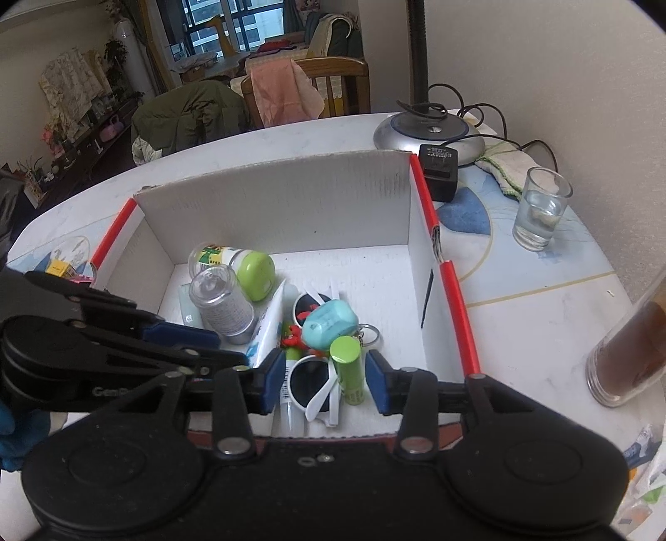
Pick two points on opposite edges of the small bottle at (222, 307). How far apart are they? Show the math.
Actual size: about 3.7 cm
Endpoints: (203, 318), (244, 296)
Apparent size = sqrt((244 - 203)^2 + (318 - 296)^2) = 47 px
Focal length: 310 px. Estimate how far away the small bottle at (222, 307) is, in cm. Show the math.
Depth = focal length * actual size / apparent size = 310 * 3.7 / 47 = 24.4 cm
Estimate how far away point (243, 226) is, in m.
0.308
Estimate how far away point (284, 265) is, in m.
0.325
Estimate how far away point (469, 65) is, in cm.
56.1
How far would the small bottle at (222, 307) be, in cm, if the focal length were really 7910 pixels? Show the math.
Depth = focal length * actual size / apparent size = 7910 * 3.7 / 47 = 622.7 cm
